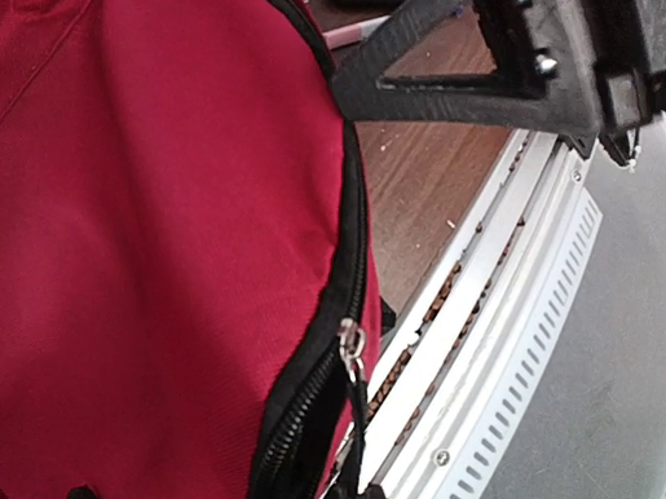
Query: Along the viewing direction, how far away is the spot at pixel x=171, y=486, in meters? No need to be exact. Answer in JSON.
Result: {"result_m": 0.13}
Query: Along the viewing direction, how far away is the spot at pixel x=598, y=367, in meters? No need to be exact. Answer in JSON.
Result: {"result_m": 0.33}
Query: Along the viewing direction, how far away is the spot at pixel x=272, y=42, in meters? No need to be exact. Answer in JSON.
Result: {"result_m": 0.15}
Query: Along the viewing direction, how far away is the spot at pixel x=532, y=216, in meters? No need to be exact. Answer in JSON.
Result: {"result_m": 0.32}
Query: Along the viewing direction, how far away is the spot at pixel x=427, y=274, in meters? No need to be exact. Answer in JSON.
Result: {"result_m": 0.27}
Query: Along the viewing direction, how far away is the spot at pixel x=95, y=269, in meters? No need to be exact. Answer in JSON.
Result: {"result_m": 0.15}
Query: the depth at the spot at pixel x=336, y=53, in meters? No need to be exact. Answer in JSON.
Result: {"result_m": 0.27}
Query: How far do you reckon the spot at pixel x=95, y=269 is from the spot at pixel x=427, y=274, in meters? No need to be exact. Answer in JSON.
Result: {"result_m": 0.19}
